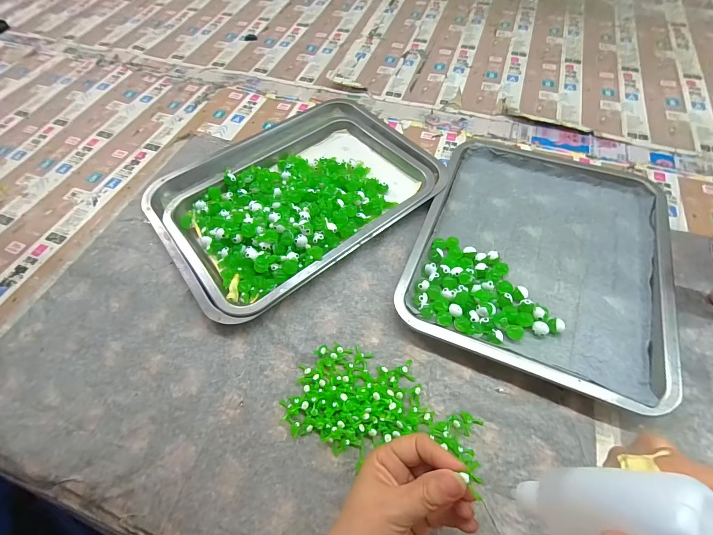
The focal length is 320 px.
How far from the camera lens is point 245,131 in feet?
1.720

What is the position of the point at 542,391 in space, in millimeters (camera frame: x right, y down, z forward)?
(176, 118, 306)

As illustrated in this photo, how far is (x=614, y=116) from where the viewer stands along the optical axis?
512 millimetres

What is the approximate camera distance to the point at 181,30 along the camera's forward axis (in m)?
0.706

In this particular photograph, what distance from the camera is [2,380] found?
0.322 metres

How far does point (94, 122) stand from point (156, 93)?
11.6cm

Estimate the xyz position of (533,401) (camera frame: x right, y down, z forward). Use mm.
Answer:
(164, 124, 300)

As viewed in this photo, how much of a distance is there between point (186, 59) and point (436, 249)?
0.651 meters

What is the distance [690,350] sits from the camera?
319mm

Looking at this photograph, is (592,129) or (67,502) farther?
(592,129)

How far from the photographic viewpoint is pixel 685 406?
0.965 ft

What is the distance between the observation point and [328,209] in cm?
39.3

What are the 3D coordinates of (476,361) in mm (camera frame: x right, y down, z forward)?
(120, 94, 321)

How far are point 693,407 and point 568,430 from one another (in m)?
0.120

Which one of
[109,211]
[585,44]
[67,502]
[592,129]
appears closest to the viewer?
[67,502]

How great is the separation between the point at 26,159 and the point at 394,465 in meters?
0.688

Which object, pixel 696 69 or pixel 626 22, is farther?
pixel 626 22

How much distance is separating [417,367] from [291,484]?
0.151 metres

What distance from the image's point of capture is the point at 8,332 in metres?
0.352

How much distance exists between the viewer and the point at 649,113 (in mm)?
513

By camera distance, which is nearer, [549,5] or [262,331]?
[262,331]

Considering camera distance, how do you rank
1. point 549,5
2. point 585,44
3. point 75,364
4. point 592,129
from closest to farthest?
point 75,364
point 592,129
point 585,44
point 549,5

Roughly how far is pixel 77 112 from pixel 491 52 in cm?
75.6
